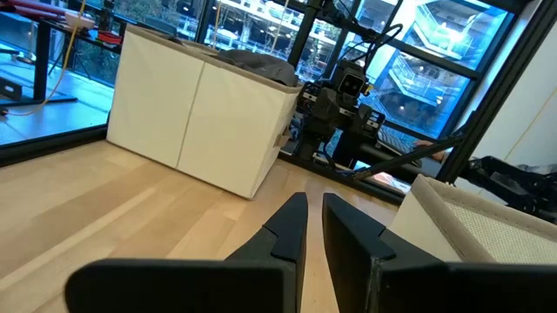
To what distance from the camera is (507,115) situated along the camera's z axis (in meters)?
1.643

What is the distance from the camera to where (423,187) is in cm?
16.1

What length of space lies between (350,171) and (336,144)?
1.060 ft

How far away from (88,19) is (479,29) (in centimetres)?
397.7

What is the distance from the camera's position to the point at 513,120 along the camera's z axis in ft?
5.368

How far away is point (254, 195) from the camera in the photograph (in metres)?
0.531

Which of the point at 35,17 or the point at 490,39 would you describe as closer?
the point at 35,17

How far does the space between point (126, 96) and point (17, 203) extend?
0.229 metres

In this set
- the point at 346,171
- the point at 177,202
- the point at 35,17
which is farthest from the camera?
the point at 35,17

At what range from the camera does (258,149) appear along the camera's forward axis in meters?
0.465

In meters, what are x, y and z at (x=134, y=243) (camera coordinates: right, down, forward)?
(-0.167, 0.095, 0.318)

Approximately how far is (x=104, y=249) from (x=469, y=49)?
4.071 meters

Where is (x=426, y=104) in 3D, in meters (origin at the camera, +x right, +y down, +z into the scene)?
(1.791, -0.678, 3.465)

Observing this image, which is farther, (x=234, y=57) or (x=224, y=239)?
(x=234, y=57)

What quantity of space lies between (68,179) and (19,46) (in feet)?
14.304

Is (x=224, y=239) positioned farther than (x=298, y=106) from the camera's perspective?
No

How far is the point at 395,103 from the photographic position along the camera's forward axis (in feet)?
11.485

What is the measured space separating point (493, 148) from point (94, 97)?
396.1 cm

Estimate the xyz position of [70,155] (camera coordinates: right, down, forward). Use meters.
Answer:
(-0.326, -0.007, 0.432)

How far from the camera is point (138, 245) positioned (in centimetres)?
31.8

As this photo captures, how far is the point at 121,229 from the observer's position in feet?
1.080

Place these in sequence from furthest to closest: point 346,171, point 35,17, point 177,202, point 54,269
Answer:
point 35,17 → point 346,171 → point 177,202 → point 54,269

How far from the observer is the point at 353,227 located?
2.97 inches
